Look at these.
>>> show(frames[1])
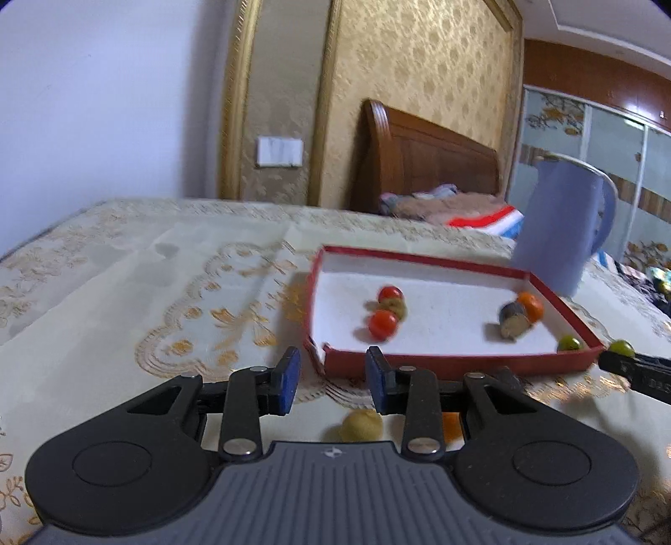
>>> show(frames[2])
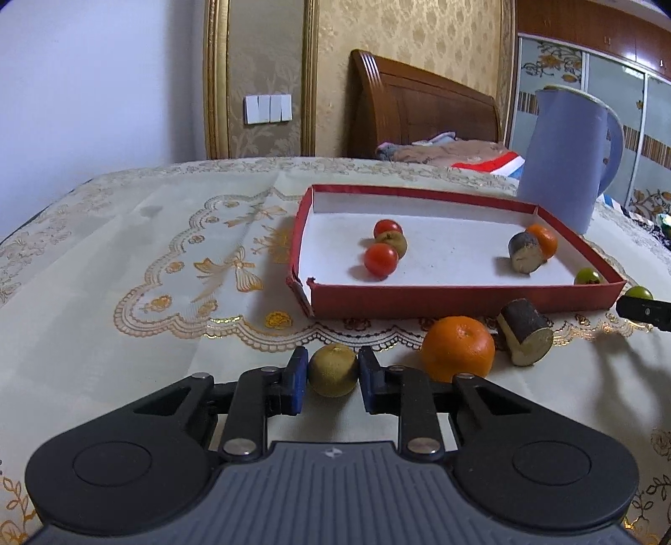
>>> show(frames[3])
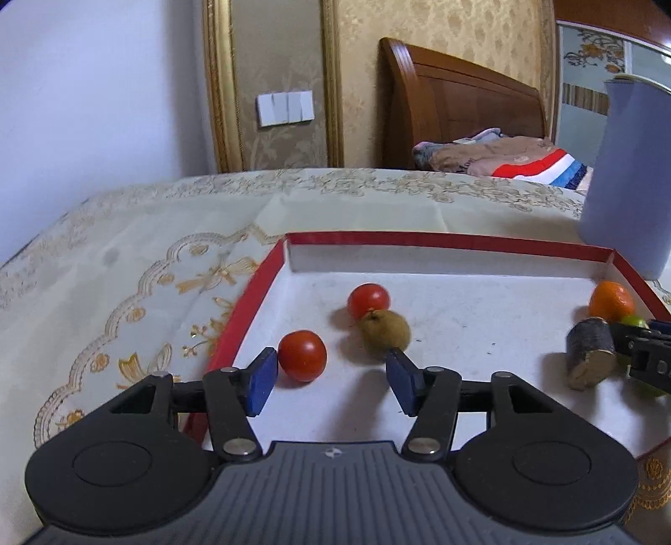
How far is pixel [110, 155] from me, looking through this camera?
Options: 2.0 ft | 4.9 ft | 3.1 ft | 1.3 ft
2.0 ft
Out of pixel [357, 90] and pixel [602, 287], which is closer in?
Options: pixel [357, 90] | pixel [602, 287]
pixel [602, 287]
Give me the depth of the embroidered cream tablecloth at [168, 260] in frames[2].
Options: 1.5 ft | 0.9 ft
0.9 ft
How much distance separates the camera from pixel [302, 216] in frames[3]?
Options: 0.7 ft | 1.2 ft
1.2 ft
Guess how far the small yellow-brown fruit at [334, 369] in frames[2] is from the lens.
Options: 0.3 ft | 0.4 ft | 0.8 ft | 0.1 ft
0.4 ft
